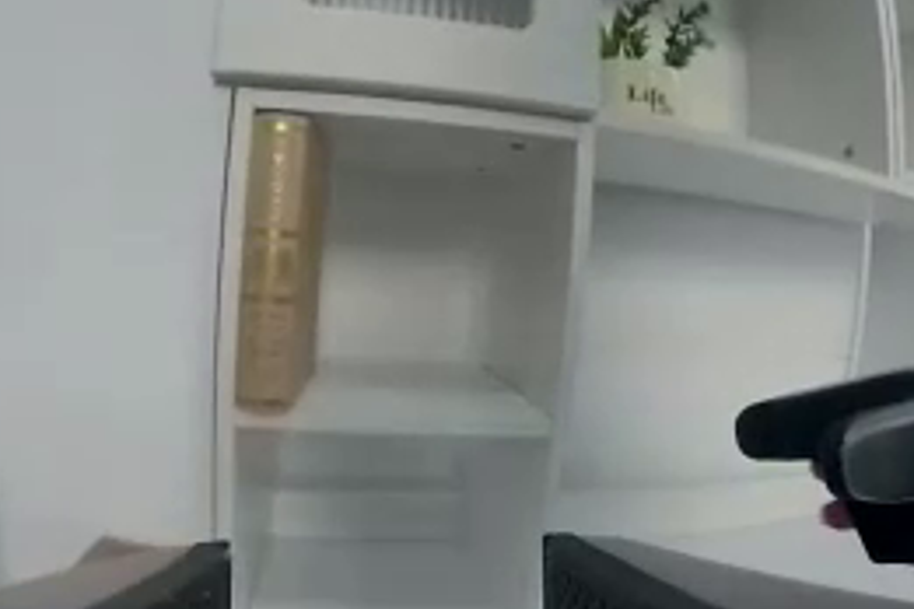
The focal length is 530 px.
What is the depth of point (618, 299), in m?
0.697
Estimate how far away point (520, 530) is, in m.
0.456
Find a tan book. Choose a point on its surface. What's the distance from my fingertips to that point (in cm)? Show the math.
Where the fingertips would meet: pixel (428, 523), depth ≈ 11.0 cm
Tan book: pixel (281, 260), depth ≈ 38.2 cm
Forward = object depth − fingertip depth = 38.2 − 11.0 = 27.2 cm
Right of the fingertips ≈ -8.9 cm
Down from the fingertips ≈ -6.8 cm
Total distance = √(forward² + right² + down²) = √(27.2² + (-8.9)² + (-6.8)²) = 29.4 cm
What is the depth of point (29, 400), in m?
0.690
